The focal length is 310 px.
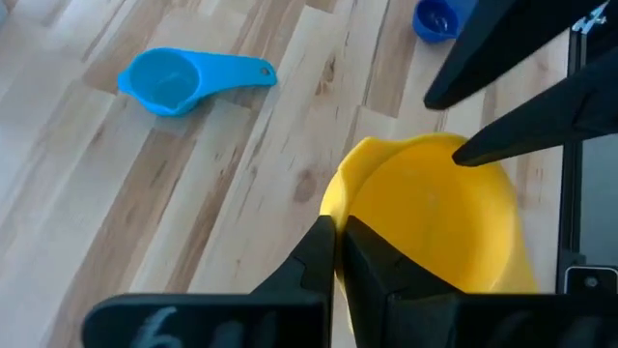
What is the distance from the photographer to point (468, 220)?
0.423 ft

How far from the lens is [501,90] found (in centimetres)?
34.8

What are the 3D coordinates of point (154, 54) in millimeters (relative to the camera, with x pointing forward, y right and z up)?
(279, -140, 109)

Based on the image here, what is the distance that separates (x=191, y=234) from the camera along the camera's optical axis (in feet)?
0.876

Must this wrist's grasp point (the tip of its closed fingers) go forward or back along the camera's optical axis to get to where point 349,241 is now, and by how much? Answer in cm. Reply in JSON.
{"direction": "back", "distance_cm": 2.2}

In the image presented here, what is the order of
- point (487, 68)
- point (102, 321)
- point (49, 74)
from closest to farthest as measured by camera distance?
point (102, 321) → point (487, 68) → point (49, 74)

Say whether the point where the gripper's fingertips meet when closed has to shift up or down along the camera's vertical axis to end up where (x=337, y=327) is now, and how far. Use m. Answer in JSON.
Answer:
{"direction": "down", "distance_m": 0.106}

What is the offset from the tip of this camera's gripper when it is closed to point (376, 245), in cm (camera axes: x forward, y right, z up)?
(-2.8, 0.7, 0.1)

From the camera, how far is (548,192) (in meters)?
0.316

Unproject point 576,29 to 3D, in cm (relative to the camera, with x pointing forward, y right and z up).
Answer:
(38.6, 33.1, 18.3)

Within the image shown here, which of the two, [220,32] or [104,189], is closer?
[104,189]

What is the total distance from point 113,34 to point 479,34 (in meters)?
0.350

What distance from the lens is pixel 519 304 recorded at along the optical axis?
0.036 m

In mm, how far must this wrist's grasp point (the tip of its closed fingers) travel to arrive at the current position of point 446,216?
52

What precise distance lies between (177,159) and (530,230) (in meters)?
0.343

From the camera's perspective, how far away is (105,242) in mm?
258

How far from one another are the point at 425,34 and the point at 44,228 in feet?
1.327

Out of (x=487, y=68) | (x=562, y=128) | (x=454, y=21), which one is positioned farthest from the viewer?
(x=454, y=21)

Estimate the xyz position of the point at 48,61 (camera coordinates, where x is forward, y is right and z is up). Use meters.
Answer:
(0.297, -0.252, 0.111)

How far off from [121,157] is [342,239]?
0.859ft

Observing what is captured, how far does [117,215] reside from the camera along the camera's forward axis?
0.265 metres

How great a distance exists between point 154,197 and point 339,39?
0.816ft

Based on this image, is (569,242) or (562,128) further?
(569,242)

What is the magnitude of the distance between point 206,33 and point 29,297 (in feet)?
0.919

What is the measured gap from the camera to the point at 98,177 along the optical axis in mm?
272

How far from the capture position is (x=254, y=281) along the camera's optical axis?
26.2 cm
